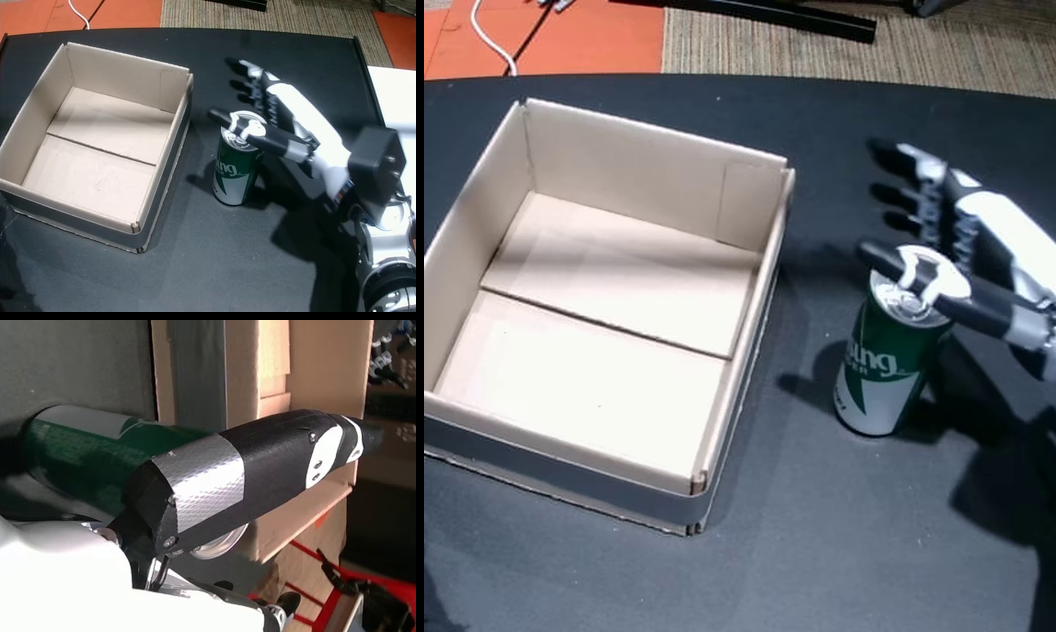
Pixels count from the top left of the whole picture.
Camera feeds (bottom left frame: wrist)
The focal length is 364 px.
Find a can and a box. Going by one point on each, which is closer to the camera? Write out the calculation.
Can: at (97, 455), depth ≈ 16.1 cm
Box: at (208, 323), depth ≈ 22.4 cm
Comparison: 16.1 < 22.4
Answer: can
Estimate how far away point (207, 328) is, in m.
0.226
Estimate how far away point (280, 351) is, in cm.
38.2
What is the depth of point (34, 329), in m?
0.198
